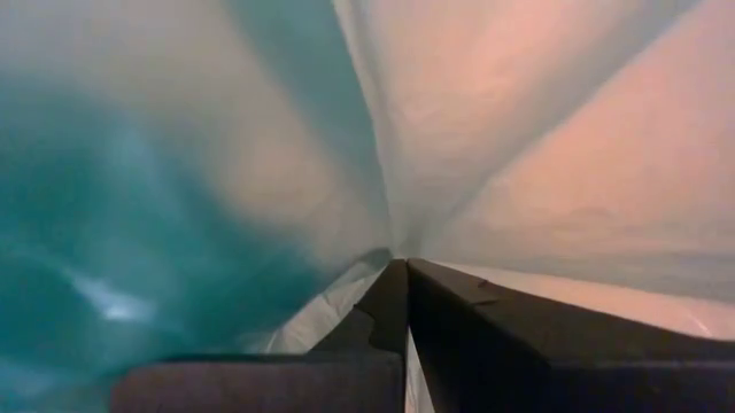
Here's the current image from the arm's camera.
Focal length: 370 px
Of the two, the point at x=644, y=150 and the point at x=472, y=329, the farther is the point at x=644, y=150.
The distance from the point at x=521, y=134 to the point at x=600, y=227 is 63 mm.
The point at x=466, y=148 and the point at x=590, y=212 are 72 mm apart.
